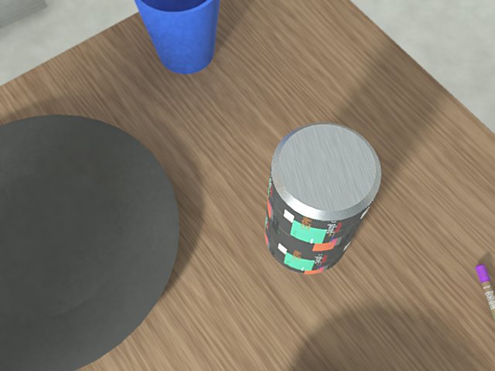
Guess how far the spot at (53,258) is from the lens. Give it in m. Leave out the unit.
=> 0.418
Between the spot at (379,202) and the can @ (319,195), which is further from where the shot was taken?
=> spot at (379,202)
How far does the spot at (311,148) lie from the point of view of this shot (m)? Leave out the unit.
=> 0.326
